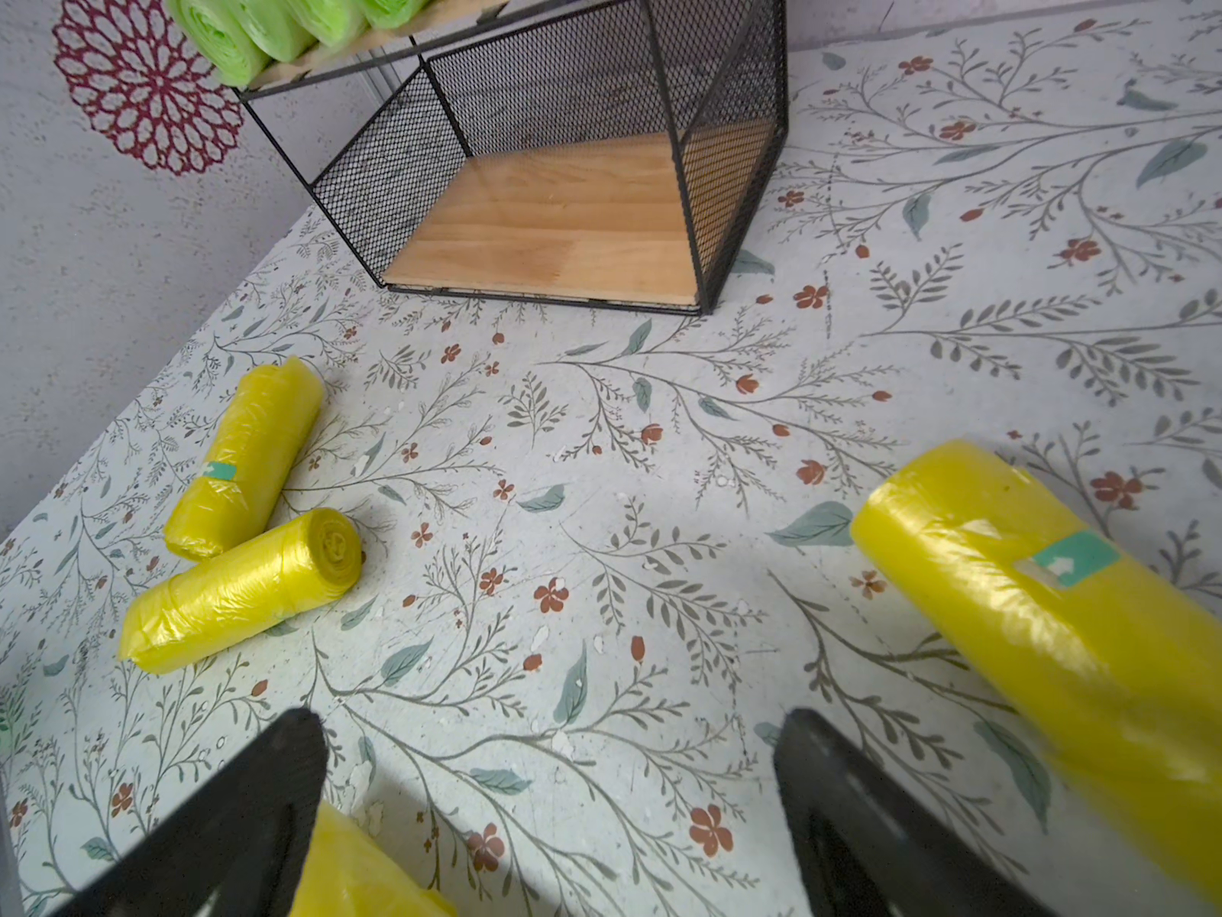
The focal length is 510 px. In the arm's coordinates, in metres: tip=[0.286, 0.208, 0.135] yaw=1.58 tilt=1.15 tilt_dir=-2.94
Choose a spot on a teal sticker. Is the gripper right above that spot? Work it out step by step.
Teal sticker: pixel (1081, 555)
Spot straight below the gripper: (686, 803)
Offset right in the picture ≈ 0.125 m
Offset up in the picture ≈ 0.047 m
Picture right, in the arm's axes = (cos(yaw), sin(yaw)) = (cos(1.58), sin(1.58)) = (-0.009, 1.000)
Picture up, in the arm's axes = (-sin(yaw), cos(yaw)) = (-1.000, -0.009)
Move = offset right × picture right + offset up × picture up = 0.125 × (-0.009, 1.000) + 0.047 × (-1.000, -0.009) = (-0.048, 0.125) m
New position = tip + move = (0.286, 0.208) + (-0.048, 0.125) = (0.238, 0.333) m
Length of the move = √((-0.048)² + 0.125²) = 0.134 m
Lined up (within 0.02 m)? 0.134 ≥ 0.02, so no
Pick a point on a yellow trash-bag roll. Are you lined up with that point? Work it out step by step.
Yellow trash-bag roll: pixel (221, 513)
Spot straight below the gripper: (686, 803)
Offset right in the picture ≈ -0.259 m
Offset up in the picture ≈ 0.145 m
Picture right, in the arm's axes = (cos(yaw), sin(yaw)) = (cos(1.58), sin(1.58)) = (-0.009, 1.000)
Picture up, in the arm's axes = (-sin(yaw), cos(yaw)) = (-1.000, -0.009)
Move = offset right × picture right + offset up × picture up = -0.259 × (-0.009, 1.000) + 0.145 × (-1.000, -0.009) = (-0.143, -0.260) m
New position = tip + move = (0.286, 0.208) + (-0.143, -0.260) = (0.143, -0.052) m
Length of the move = √((-0.143)² + (-0.260)²) = 0.297 m
Lined up (within 0.02 m)? 0.297 ≥ 0.02, so no
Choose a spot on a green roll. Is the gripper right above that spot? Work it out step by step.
Green roll: pixel (246, 62)
Spot straight below the gripper: (686, 803)
Offset right in the picture ≈ -0.172 m
Offset up in the picture ≈ 0.340 m
Picture right, in the arm's axes = (cos(yaw), sin(yaw)) = (cos(1.58), sin(1.58)) = (-0.009, 1.000)
Picture up, in the arm's axes = (-sin(yaw), cos(yaw)) = (-1.000, -0.009)
Move = offset right × picture right + offset up × picture up = -0.172 × (-0.009, 1.000) + 0.340 × (-1.000, -0.009) = (-0.338, -0.175) m
New position = tip + move = (0.286, 0.208) + (-0.338, -0.175) = (-0.052, 0.033) m
Length of the move = √((-0.338)² + (-0.175)²) = 0.381 m
Lined up (within 0.02 m)? 0.381 ≥ 0.02, so no
